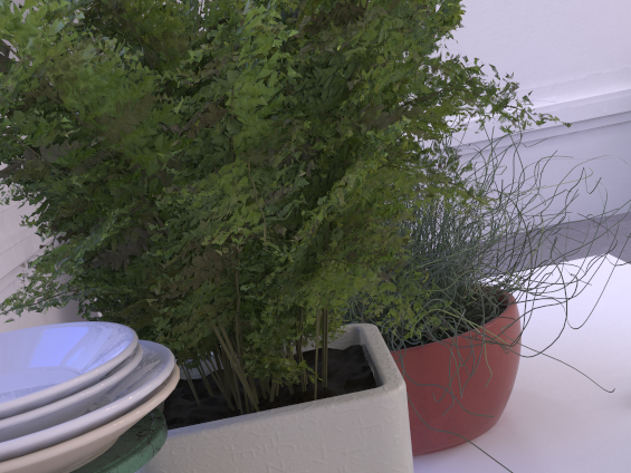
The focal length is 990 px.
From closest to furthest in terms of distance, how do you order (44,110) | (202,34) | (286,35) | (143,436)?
(286,35)
(143,436)
(44,110)
(202,34)

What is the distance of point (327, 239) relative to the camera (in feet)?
1.82

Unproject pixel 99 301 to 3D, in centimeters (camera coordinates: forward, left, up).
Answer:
(59, 13, -4)

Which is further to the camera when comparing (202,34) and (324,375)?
(324,375)

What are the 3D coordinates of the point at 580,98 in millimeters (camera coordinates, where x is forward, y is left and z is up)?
(2510, -668, 349)

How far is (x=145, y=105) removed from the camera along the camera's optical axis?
0.50m

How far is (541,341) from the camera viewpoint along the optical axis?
1163 millimetres

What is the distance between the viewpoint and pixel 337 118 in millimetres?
500

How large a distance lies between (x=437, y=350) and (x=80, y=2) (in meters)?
0.46

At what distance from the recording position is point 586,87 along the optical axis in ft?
8.27

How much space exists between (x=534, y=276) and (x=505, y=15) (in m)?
1.20

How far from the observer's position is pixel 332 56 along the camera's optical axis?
474 mm

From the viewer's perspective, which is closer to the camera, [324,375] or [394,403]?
[394,403]

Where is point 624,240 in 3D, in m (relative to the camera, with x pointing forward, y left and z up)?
(2.19, -0.67, -0.01)

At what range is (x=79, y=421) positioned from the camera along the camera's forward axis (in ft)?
1.32

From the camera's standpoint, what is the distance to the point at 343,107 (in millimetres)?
486

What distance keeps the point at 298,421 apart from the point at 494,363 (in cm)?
37

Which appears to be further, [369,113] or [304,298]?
[304,298]

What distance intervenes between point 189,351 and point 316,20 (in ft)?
0.80

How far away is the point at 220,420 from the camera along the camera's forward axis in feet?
1.85

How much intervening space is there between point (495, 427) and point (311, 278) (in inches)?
17.3

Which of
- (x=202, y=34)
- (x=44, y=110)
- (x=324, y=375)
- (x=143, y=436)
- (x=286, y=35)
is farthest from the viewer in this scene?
(x=324, y=375)

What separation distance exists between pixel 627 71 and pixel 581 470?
1894 millimetres
